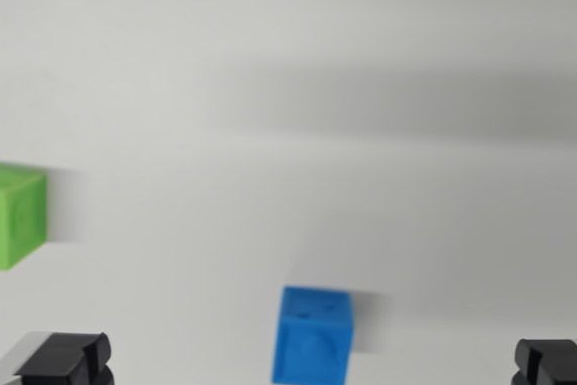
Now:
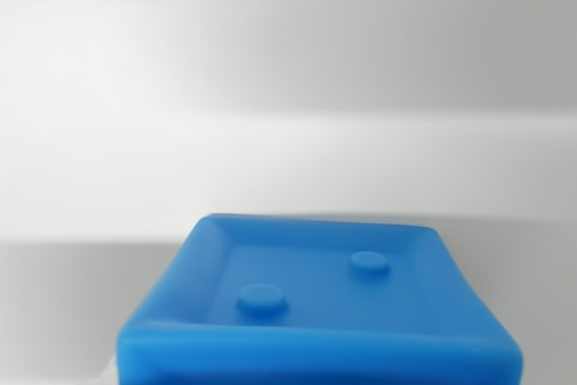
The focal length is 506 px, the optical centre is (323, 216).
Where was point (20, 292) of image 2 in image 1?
[229, 305]
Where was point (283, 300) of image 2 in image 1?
[309, 312]
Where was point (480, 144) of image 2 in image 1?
[360, 271]
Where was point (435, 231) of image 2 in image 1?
[348, 293]
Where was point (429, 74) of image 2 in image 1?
[347, 253]
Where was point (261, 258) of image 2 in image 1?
[302, 301]
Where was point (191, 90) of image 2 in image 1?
[284, 254]
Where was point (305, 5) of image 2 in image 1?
[315, 236]
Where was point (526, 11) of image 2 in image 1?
[371, 240]
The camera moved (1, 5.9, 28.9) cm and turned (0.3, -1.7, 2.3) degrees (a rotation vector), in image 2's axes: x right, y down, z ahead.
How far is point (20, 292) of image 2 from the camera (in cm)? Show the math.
In image 1: (229, 305)
Lens distortion: small
Corrected for the turn = (229, 305) rotated by (-0.3, 1.7, -2.3) degrees = (248, 311)
Disparity in x = 248 - 20 = 228 px
Pixels from centre = 248 - 323 = -75 px
Depth = (focal length × move right - pixels from centre × move ahead) / disparity = (506 × 1 - (-75) × 28.9) / 228 = (506 - (-2167.5)) / 228 = 2673.5 / 228 = 11.7 cm
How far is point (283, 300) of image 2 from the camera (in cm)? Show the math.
In image 1: (309, 312)
Lens distortion: small
Corrected for the turn = (309, 312) rotated by (-0.3, 1.7, -2.3) degrees = (328, 315)
Disparity in x = 328 - 283 = 45 px
Pixels from centre = 328 - 323 = 5 px
Depth = (focal length × move right - pixels from centre × move ahead) / disparity = (506 × 1 - 5 × 28.9) / 45 = (506 - 144.5) / 45 = 361.5 / 45 = 8.0 cm
